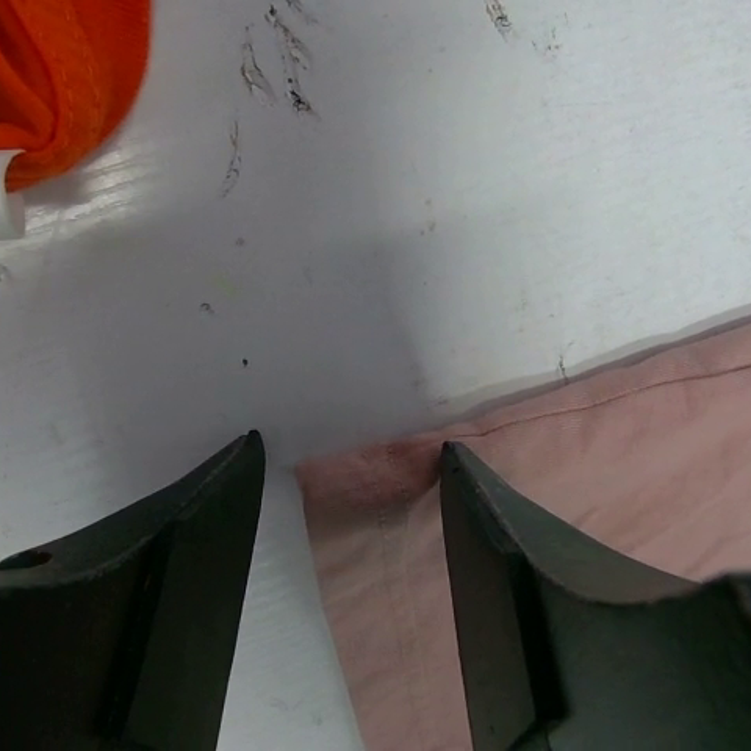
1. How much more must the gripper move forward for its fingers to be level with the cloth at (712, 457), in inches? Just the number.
1.0
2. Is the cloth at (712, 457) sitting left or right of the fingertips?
right
